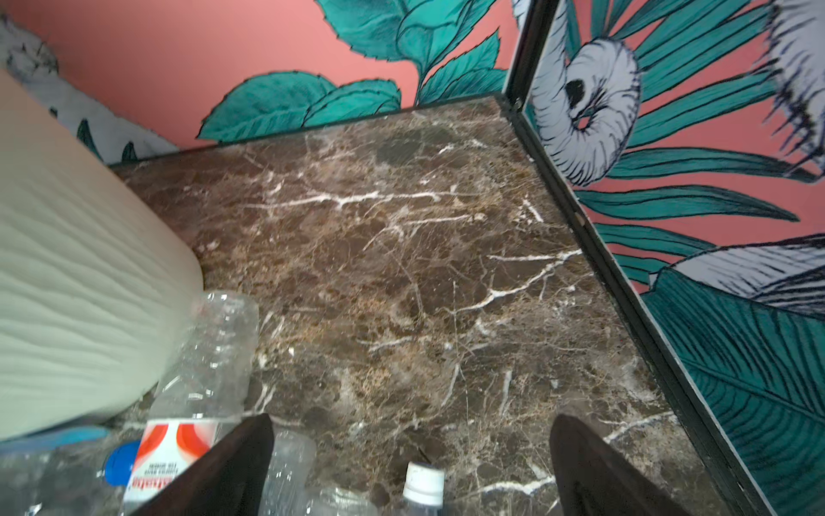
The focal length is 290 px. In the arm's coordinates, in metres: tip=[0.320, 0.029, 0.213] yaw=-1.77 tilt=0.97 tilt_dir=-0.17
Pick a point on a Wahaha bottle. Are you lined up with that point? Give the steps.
Wahaha bottle: pixel (196, 409)
Spot straight below the gripper: (415, 435)
Error right in the image ≈ -0.178 m
Error up in the image ≈ 0.019 m
Image right, in the arm's axes = (cos(yaw), sin(yaw)) = (cos(-1.77), sin(-1.77)) = (-0.198, -0.980)
Image up, in the arm's axes = (-sin(yaw), cos(yaw)) = (0.980, -0.198)
Move = error right × image right + error up × image up = -0.178 × (-0.198, -0.980) + 0.019 × (0.980, -0.198) = (0.054, 0.171) m
Goal = tip + move = (0.320, 0.029) + (0.054, 0.171) = (0.374, 0.200) m
Distance to move = √(0.054² + 0.171²) = 0.179 m
Lined up (within 0.02 m)? 0.179 ≥ 0.02, so no
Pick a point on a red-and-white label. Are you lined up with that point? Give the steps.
Red-and-white label: pixel (176, 441)
Spot straight below the gripper: (415, 435)
Error right in the image ≈ -0.184 m
Error up in the image ≈ -0.002 m
Image right, in the arm's axes = (cos(yaw), sin(yaw)) = (cos(-1.77), sin(-1.77)) = (-0.198, -0.980)
Image up, in the arm's axes = (-sin(yaw), cos(yaw)) = (0.980, -0.198)
Move = error right × image right + error up × image up = -0.184 × (-0.198, -0.980) + (-0.002) × (0.980, -0.198) = (0.034, 0.181) m
Goal = tip + move = (0.320, 0.029) + (0.034, 0.181) = (0.354, 0.210) m
Distance to move = √(0.034² + 0.181²) = 0.184 m
Lined up (within 0.02 m)? 0.184 ≥ 0.02, so no
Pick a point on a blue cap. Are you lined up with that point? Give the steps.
Blue cap: pixel (121, 459)
Spot straight below the gripper: (415, 435)
Error right in the image ≈ -0.237 m
Error up in the image ≈ -0.014 m
Image right, in the arm's axes = (cos(yaw), sin(yaw)) = (cos(-1.77), sin(-1.77)) = (-0.198, -0.980)
Image up, in the arm's axes = (-sin(yaw), cos(yaw)) = (0.980, -0.198)
Move = error right × image right + error up × image up = -0.237 × (-0.198, -0.980) + (-0.014) × (0.980, -0.198) = (0.033, 0.235) m
Goal = tip + move = (0.320, 0.029) + (0.033, 0.235) = (0.353, 0.264) m
Distance to move = √(0.033² + 0.235²) = 0.237 m
Lined up (within 0.02 m)? 0.237 ≥ 0.02, so no
